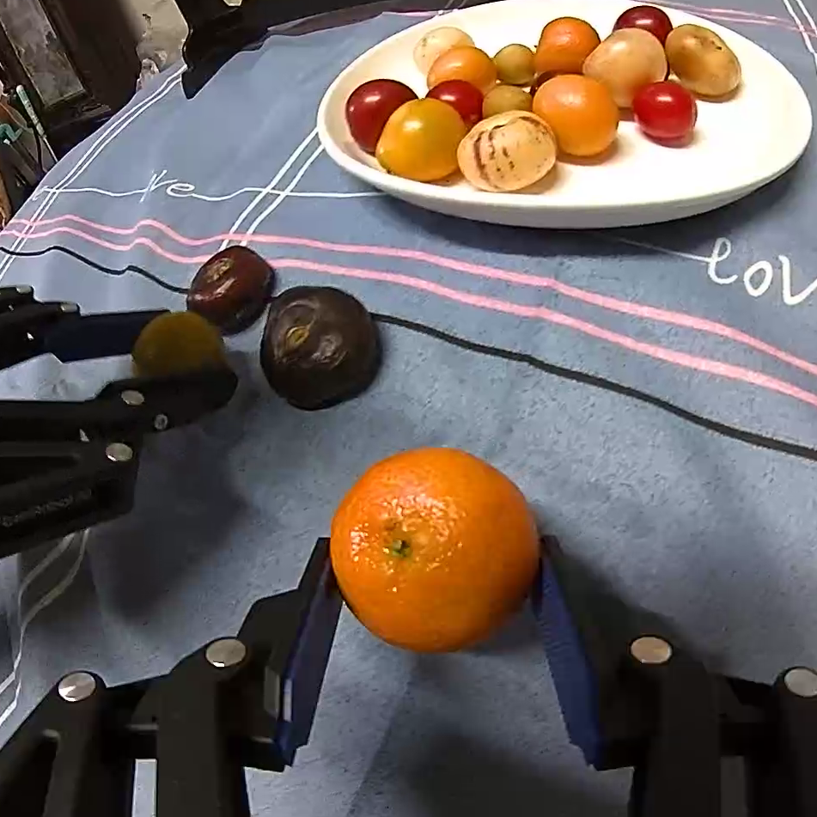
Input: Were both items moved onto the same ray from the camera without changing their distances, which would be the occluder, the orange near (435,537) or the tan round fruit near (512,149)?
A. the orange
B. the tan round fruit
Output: A. the orange
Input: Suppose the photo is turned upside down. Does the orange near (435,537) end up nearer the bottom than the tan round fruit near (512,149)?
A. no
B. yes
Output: A. no
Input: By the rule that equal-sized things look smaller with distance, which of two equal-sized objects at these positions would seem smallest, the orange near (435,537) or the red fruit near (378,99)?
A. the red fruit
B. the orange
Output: A. the red fruit
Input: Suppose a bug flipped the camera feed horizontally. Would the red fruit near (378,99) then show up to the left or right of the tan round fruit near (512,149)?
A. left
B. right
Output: B. right
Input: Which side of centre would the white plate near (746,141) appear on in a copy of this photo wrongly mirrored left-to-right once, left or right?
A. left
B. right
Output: A. left
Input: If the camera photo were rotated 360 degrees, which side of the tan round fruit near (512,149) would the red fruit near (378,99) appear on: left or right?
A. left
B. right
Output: A. left
